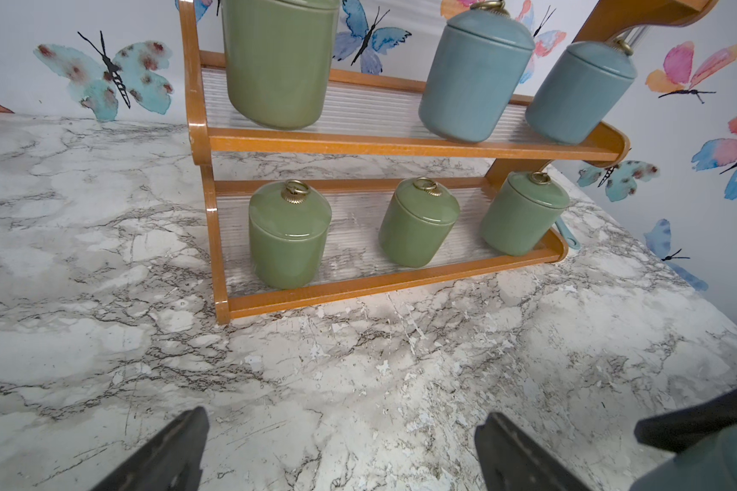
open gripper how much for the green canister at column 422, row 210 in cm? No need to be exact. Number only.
7
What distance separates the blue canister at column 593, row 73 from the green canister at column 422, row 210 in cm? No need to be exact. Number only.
22
